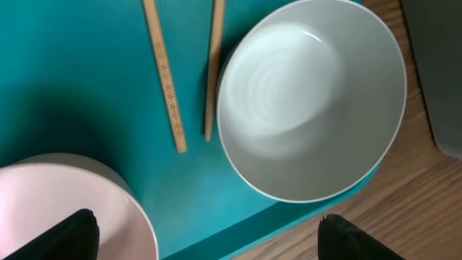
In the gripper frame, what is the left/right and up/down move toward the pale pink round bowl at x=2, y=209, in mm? 128 millimeters left / 73 millimeters down
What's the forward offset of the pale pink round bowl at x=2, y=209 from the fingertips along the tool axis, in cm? About 8.4 centimeters
